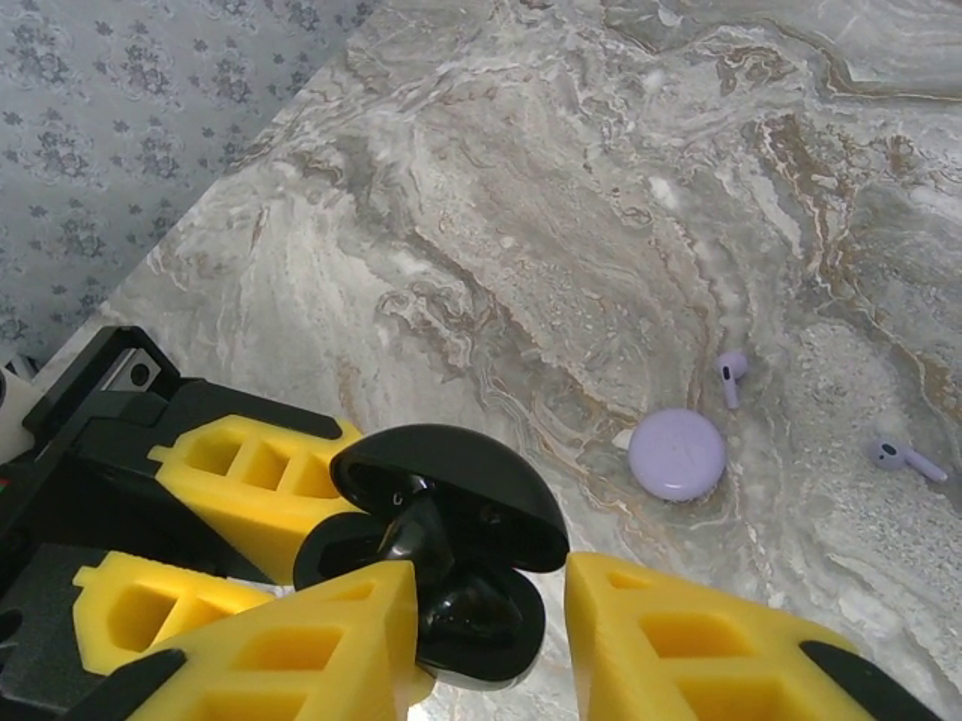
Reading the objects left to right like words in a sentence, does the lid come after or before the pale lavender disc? before
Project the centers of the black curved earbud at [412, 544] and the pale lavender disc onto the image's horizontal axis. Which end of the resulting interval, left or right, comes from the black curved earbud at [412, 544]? left
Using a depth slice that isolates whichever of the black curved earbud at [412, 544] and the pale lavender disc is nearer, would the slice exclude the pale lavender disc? yes
